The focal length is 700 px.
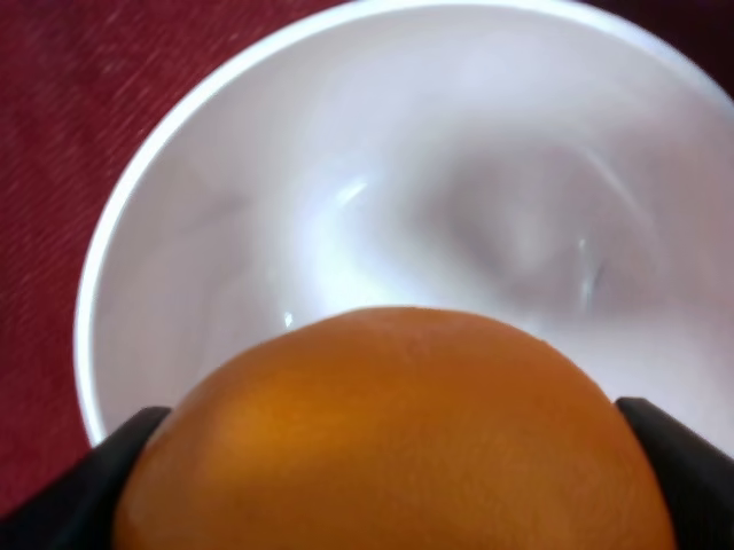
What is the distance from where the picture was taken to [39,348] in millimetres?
224

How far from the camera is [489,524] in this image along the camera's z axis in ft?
0.24

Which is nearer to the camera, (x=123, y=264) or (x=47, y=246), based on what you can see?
(x=123, y=264)

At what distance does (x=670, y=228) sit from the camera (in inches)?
6.92

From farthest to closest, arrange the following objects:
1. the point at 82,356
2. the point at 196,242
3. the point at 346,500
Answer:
1. the point at 196,242
2. the point at 82,356
3. the point at 346,500

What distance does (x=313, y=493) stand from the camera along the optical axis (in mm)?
75

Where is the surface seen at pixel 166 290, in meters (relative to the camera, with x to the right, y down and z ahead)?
(-0.048, 0.004, 0.169)

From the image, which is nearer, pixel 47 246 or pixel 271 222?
pixel 271 222

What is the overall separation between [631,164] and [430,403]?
0.12 meters

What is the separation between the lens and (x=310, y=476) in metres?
0.08

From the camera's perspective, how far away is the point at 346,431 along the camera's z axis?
7.8 centimetres

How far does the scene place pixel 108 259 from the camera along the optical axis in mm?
147

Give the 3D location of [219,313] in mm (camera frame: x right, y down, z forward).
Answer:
(-39, 11, 187)

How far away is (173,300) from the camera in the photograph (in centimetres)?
17.2

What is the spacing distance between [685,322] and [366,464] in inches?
5.39

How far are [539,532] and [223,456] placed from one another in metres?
0.04

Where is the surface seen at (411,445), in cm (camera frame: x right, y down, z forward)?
(0.5, 1.9, 7.7)

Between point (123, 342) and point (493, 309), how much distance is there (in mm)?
103

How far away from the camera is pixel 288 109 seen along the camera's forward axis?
0.16m

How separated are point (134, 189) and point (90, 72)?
0.233 ft

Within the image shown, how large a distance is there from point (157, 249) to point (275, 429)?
0.304ft

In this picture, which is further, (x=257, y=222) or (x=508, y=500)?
(x=257, y=222)

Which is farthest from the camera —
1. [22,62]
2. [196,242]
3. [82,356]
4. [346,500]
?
[22,62]
